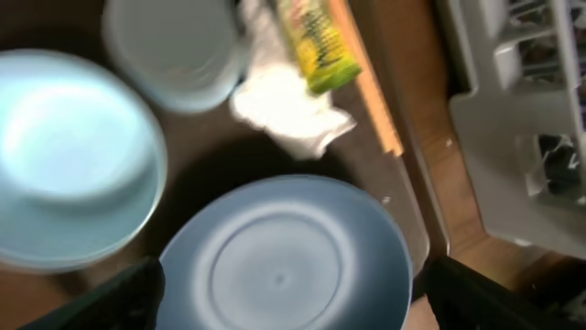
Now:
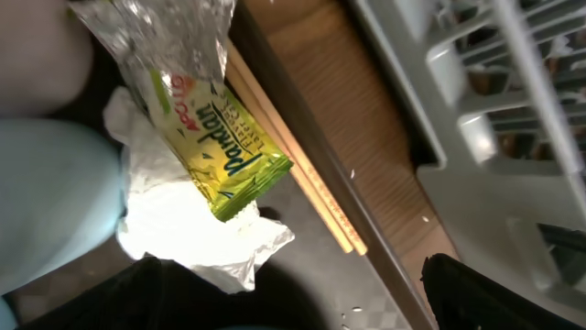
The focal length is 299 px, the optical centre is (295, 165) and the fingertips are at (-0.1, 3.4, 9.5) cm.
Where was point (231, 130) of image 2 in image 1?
[320, 37]
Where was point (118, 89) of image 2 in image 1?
out of view
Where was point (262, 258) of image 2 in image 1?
[327, 138]
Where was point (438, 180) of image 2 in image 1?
[466, 107]
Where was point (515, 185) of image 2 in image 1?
[527, 103]
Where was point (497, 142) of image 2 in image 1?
[522, 72]
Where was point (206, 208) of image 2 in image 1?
[301, 87]
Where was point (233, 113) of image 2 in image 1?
[324, 24]
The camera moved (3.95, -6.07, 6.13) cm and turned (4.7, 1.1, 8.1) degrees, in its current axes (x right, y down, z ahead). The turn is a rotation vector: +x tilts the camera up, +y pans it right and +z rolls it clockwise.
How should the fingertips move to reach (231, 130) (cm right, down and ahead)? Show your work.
Match in image 1: (320, 37)
Lens distortion: small
With the camera's turn undone = (320, 37) rotated by (-4.7, -1.1, -8.1) degrees = (298, 63)
Parallax in x = 298 − 231 = 67 px
Pixels from centre = 298 − 295 = 3 px
Depth = (focal length × move right − pixels from centre × move ahead) / parallax = (299 × 3.95 − 3 × 6.13) / 67 = (1181.05 − 18.39) / 67 = 1162.66 / 67 = 17.4 cm
Right of the camera = (x − centre x) × depth / focal length = (231 − 295) × 17.4 / 299 = -3.7 cm
Down from the camera = (y − centre y) × depth / focal length = (130 − 165) × 17.4 / 299 = -2.0 cm
Offset = (right, down, depth) − fingertips = (-3.7, -2.0, 17.4) − (-0.1, 3.4, 9.5) = (-3.6, -5.4, 7.9) cm
If I closed now, would that point be between the fingertips? no
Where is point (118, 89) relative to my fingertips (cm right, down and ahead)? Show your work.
Match in image 1: out of view, so can't triangulate
Depth by eye ≈ 14.9 cm
Right of the camera = (x − centre x) × depth / focal length = (118 − 295) × 14.9 / 299 = -8.8 cm
Down from the camera = (y − centre y) × depth / focal length = (89 − 165) × 14.9 / 299 = -3.8 cm
Offset = (right, down, depth) − fingertips = (-8.8, -3.8, 14.9) − (-0.1, 3.4, 9.5) = (-8.7, -7.2, 5.4) cm
If I closed now, would that point be between the fingertips? no
